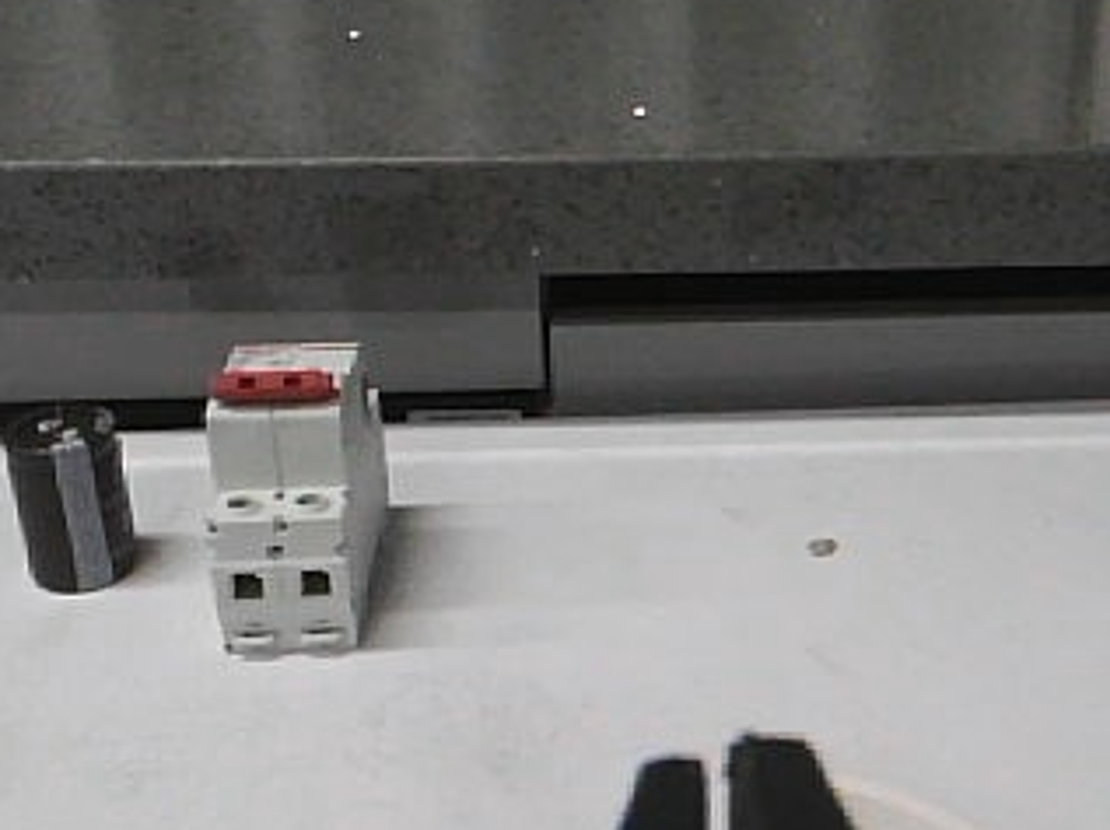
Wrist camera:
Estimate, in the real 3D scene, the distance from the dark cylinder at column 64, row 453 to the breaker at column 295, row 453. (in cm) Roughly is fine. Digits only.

7

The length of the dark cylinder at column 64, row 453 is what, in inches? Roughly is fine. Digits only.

2

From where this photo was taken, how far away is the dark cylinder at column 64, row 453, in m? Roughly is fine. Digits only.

0.48

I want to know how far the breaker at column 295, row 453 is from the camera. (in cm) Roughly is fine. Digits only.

45

